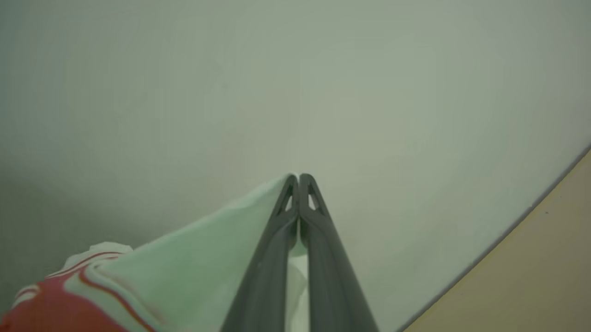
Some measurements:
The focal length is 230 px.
Operator: Estimate the distance between the camera and point (111, 26). Give it in inches.
Robot: approx. 12.4 inches
Operator: distance from camera to point (74, 202)? Give it in inches.
Robot: approx. 15.2 inches
Operator: Determine whether point (48, 173) is positioned farther from the camera than point (81, 12). (Y/N)
Robot: Y
Operator: Check: point (93, 22) nearer than 20 inches to camera? (Y/N)
Robot: Y
Operator: What distance separates point (111, 60) from the camera? Give it in inches.
Robot: approx. 13.0 inches
Operator: how far away is point (118, 144) from the camera in this shot
Give it in inches.
Robot: approx. 14.9 inches
Operator: Measure how far point (48, 173) and point (93, 22) are from each other. Give it in inches.
Robot: approx. 10.1 inches
